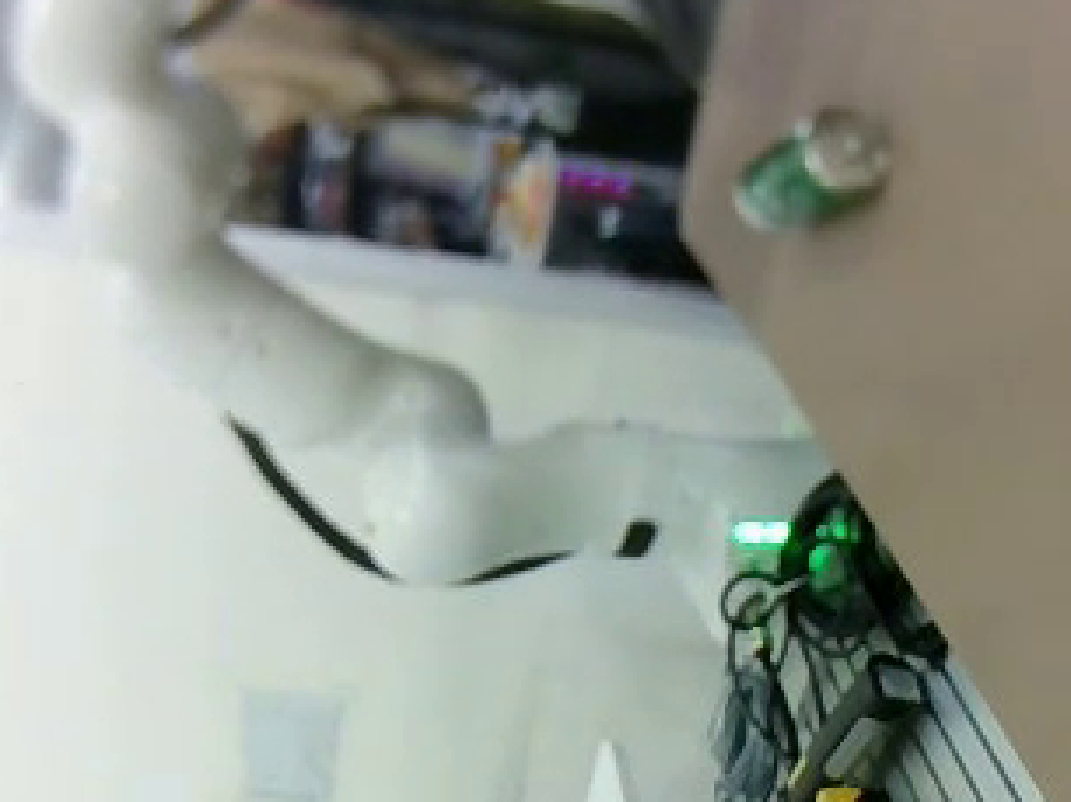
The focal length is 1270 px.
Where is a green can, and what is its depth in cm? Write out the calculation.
Pixel: (824, 166)
Edges: (791, 130), (833, 215)
Span in pixels = √((833 - 791)² + (215 - 130)²) = 95 px
Physical span ≈ 5.6 cm
Depth = focal length × physical span / span in pixels = 1270 × 5.6 / 95 = 74.9 cm
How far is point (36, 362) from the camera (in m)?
1.744
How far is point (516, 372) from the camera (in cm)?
204.6
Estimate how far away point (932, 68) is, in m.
0.631
